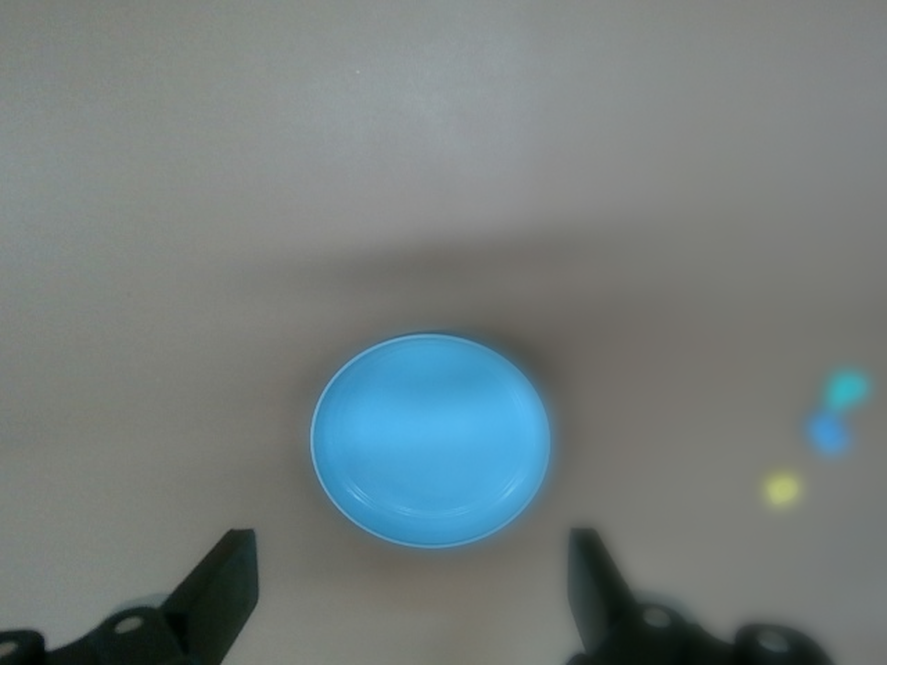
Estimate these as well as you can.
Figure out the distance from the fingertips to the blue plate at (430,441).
0.30 meters
